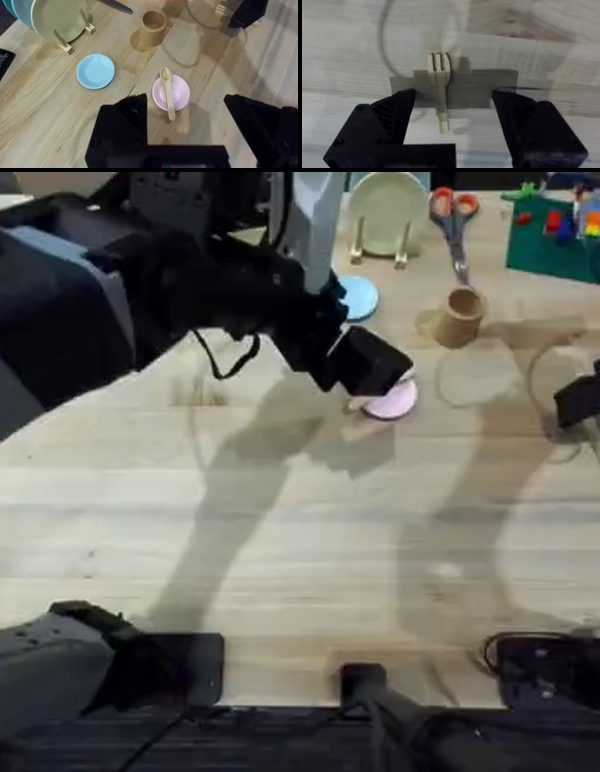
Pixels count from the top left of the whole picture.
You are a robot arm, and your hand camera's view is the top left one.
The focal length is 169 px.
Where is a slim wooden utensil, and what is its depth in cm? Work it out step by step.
Position in the image: (167, 91)
Endpoints: (164, 67), (169, 120)
Size in the image = sqrt((169 - 164)^2 + (120 - 67)^2) = 53 px
Physical size: about 11.0 cm
Depth = focal length * physical size / size in the image = 169 * 11.0 / 53 = 35.1 cm
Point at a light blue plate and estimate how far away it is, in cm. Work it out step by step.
Position in the image: (95, 71)
Endpoints: (76, 71), (115, 71)
Size in the image = 115 - 76 = 39 px
Physical size: about 7.9 cm
Depth = focal length * physical size / size in the image = 169 * 7.9 / 39 = 34.2 cm
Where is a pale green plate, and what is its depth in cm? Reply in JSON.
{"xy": [58, 16], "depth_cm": 31.5}
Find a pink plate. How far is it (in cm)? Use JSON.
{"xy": [179, 94], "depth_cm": 35.7}
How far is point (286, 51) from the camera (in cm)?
40.9
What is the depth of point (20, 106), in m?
0.337
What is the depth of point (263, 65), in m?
0.394
